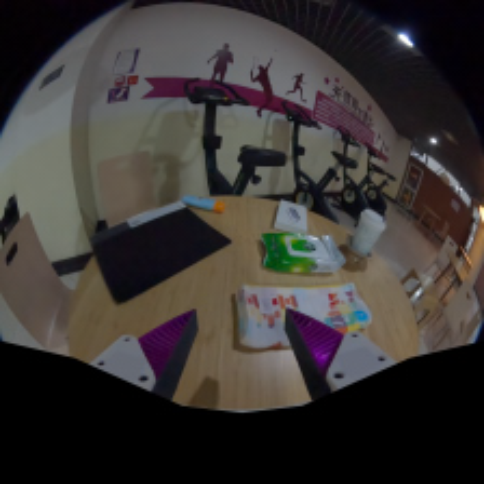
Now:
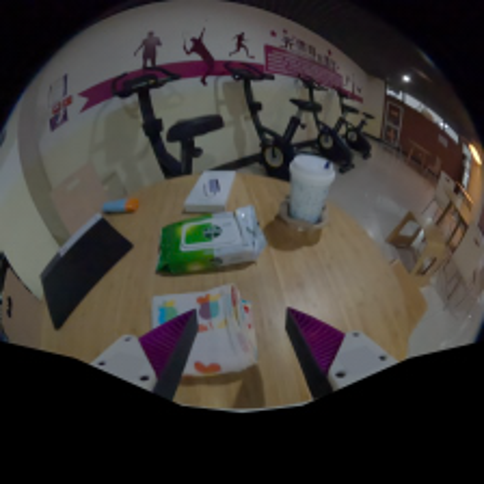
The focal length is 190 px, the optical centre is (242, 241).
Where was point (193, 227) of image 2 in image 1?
[294, 240]
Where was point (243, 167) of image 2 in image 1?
hidden
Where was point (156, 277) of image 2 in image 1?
[262, 271]
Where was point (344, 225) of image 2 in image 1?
[379, 263]
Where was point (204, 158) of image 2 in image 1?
hidden
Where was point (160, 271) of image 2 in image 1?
[267, 267]
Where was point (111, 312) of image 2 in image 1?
[217, 292]
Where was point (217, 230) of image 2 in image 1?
[312, 246]
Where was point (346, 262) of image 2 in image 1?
[382, 286]
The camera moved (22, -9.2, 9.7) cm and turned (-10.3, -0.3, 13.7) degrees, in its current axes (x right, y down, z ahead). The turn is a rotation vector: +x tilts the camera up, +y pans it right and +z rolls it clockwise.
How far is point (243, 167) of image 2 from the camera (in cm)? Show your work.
Match in image 1: hidden, so can't triangulate
Estimated depth ≈ 247.1 cm
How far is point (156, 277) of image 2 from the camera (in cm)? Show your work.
Match in image 1: (262, 271)
Lens distortion: too large to triangulate
Estimated depth ≈ 33.4 cm
